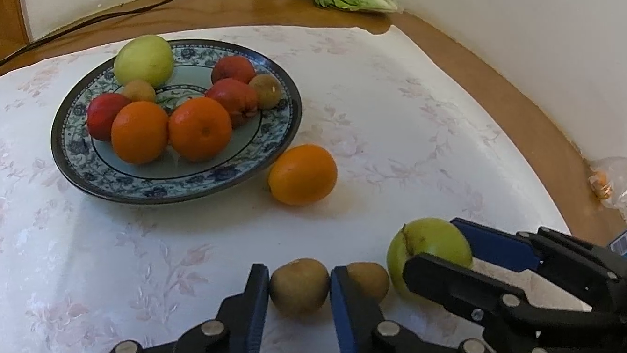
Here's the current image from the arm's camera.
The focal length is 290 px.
Moving the floral cloth seen at (x=70, y=251) horizontally to reach the orange seen at (x=304, y=174): right or left?
[a] right
[b] left
[a] right
To get to the brown kiwi-like fruit seen at (x=299, y=286) in this view, which way must the floral cloth seen at (x=70, y=251) slide, left or right?
[a] right
[b] left
[a] right
From the camera's view, does the orange seen at (x=304, y=174) sit to the right or to the left of the blue-patterned plate seen at (x=88, y=162)?
[a] left
[b] right
[b] right
Which way, up or down in the image, would the blue-patterned plate seen at (x=88, y=162) have to slide to end up at the brown kiwi-like fruit seen at (x=299, y=286)?
[a] down
[b] up
[a] down
Ignoring left and right, is the floral cloth seen at (x=70, y=251) up or down from the orange seen at (x=304, y=174) in the picture?
[a] up
[b] down
[b] down
